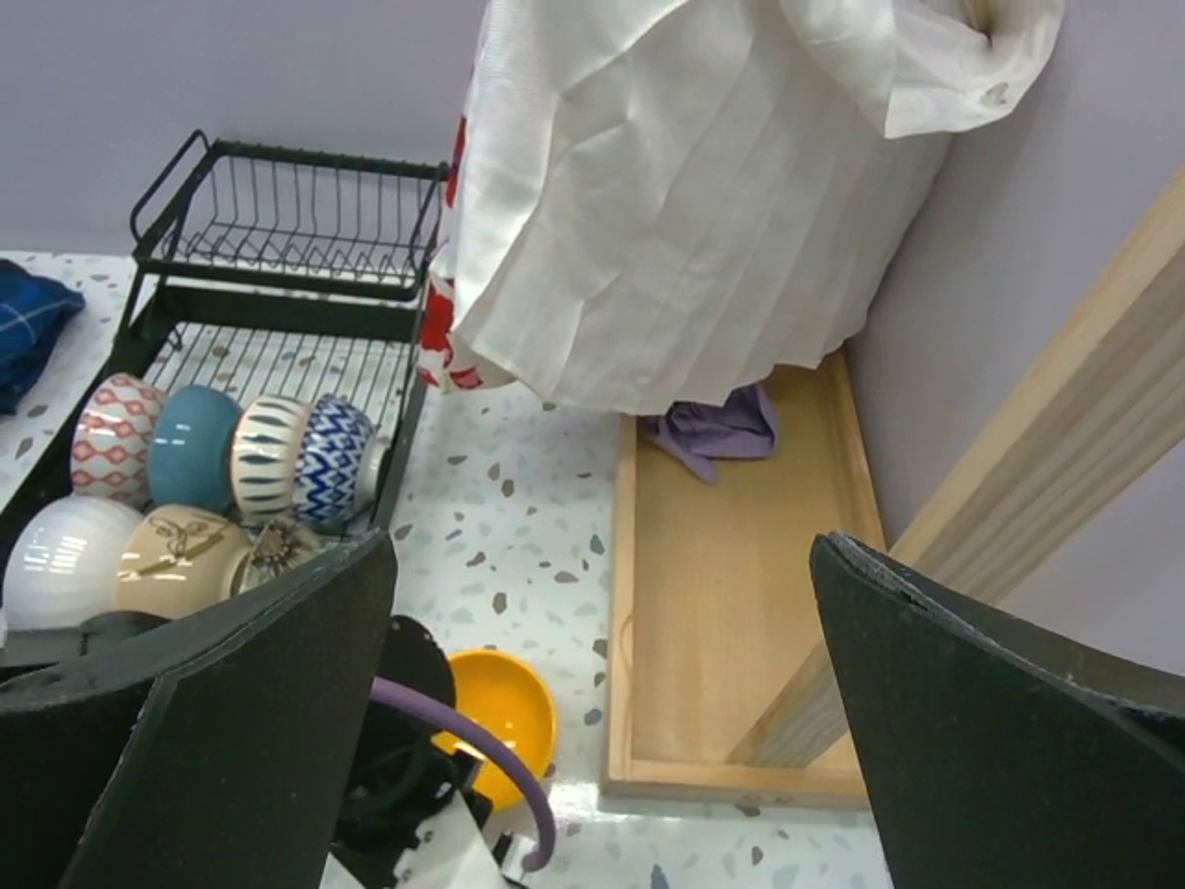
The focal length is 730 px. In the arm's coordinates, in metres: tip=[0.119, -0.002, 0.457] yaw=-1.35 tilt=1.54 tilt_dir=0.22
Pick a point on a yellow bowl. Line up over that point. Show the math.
Yellow bowl: at (504, 695)
Spot straight below the gripper: (569, 880)
Gap right in the picture ≈ -0.053 m
Gap up in the picture ≈ 0.114 m
Picture right, in the arm's axes = (cos(yaw), sin(yaw)) = (cos(-1.35), sin(-1.35)) = (0.219, -0.976)
Picture up, in the arm's axes = (-sin(yaw), cos(yaw)) = (0.976, 0.219)
Move = gap right × picture right + gap up × picture up = -0.053 × (0.219, -0.976) + 0.114 × (0.976, 0.219) = (0.100, 0.077) m
Target = tip + move = (0.119, -0.002) + (0.100, 0.077) = (0.219, 0.075) m
Length of the move = √(0.100² + 0.077²) = 0.126 m
Lined up before moving (within 0.02 m)? 0.126 ≥ 0.02, so no
